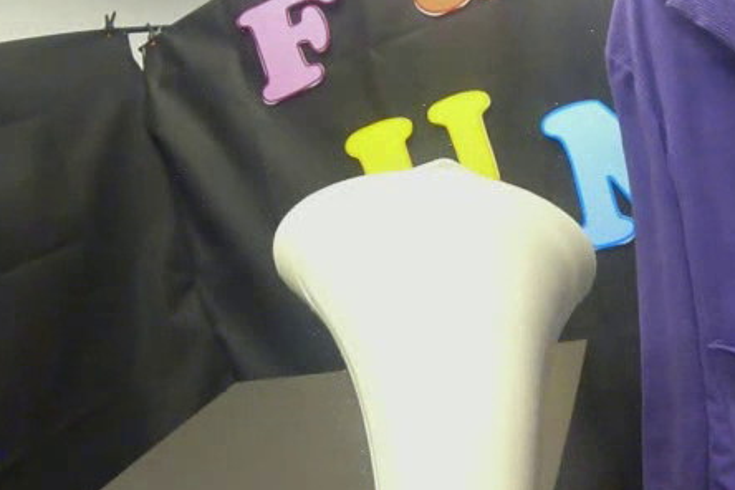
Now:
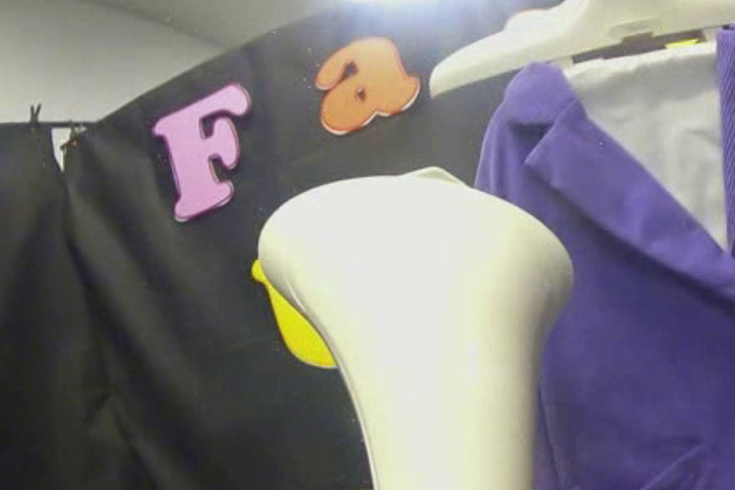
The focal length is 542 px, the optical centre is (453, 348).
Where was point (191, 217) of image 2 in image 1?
[280, 100]
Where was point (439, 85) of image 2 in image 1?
out of view
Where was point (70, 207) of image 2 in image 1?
[152, 101]
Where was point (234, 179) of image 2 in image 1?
[325, 61]
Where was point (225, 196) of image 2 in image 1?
[316, 77]
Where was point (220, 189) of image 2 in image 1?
[311, 71]
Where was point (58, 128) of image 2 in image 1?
[135, 32]
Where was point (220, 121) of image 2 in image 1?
[308, 9]
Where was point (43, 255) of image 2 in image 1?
[125, 147]
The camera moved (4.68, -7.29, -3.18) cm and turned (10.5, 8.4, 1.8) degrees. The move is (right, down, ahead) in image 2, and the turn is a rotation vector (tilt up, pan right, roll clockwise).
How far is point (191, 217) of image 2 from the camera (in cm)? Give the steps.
In image 1: (280, 100)
Lens distortion: too large to triangulate
Estimated depth: about 107.4 cm
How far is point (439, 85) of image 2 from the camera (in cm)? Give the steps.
In image 1: out of view, so can't triangulate
Estimated depth: about 46.1 cm
